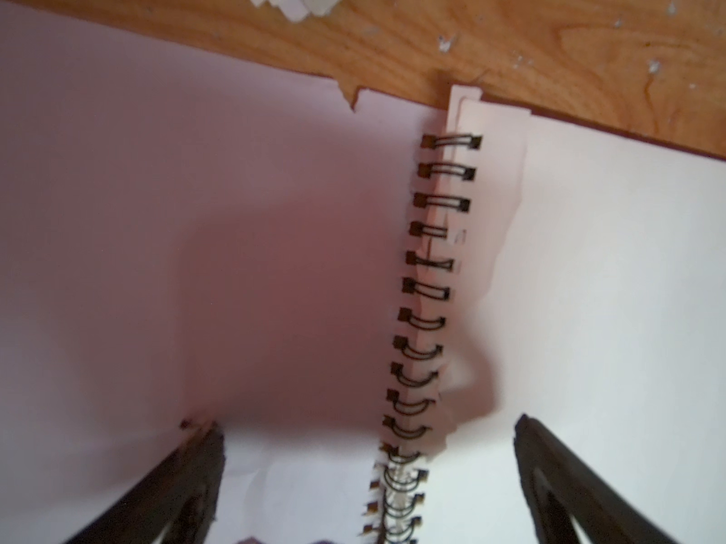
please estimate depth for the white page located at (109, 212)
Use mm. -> 81 mm
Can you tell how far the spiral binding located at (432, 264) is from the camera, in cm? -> 9.5 cm
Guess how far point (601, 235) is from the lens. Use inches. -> 4.4 in
